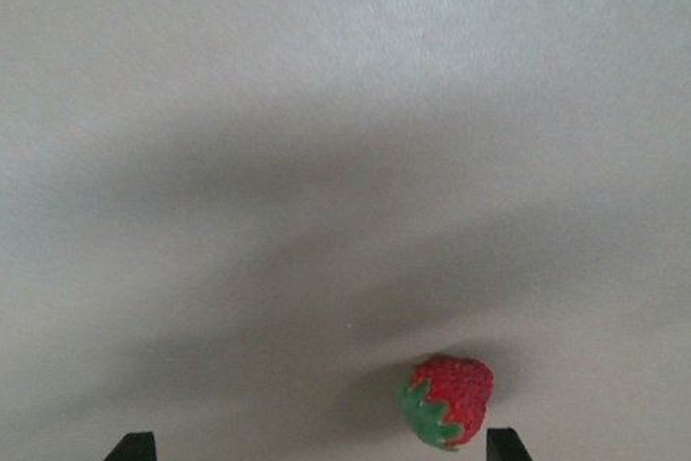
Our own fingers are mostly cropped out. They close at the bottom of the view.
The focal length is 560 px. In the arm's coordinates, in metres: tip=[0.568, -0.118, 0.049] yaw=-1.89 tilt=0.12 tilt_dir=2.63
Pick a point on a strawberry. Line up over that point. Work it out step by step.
Strawberry: at (446, 400)
Going straight down, the gripper lands at: (333, 358)
Offset right in the image ≈ 0.040 m
Offset up in the image ≈ -0.006 m
Image right, in the arm's axes = (cos(yaw), sin(yaw)) = (cos(-1.89), sin(-1.89)) = (-0.314, -0.949)
Image up, in the arm's axes = (-sin(yaw), cos(yaw)) = (0.949, -0.314)
Move = offset right × image right + offset up × image up = 0.040 × (-0.314, -0.949) + (-0.006) × (0.949, -0.314) = (-0.018, -0.036) m
New position = tip + move = (0.568, -0.118) + (-0.018, -0.036) = (0.550, -0.154) m
Distance to move = √((-0.018)² + (-0.036)²) = 0.040 m
Lined up to begin with (within 0.02 m)? 0.040 ≥ 0.02, so no
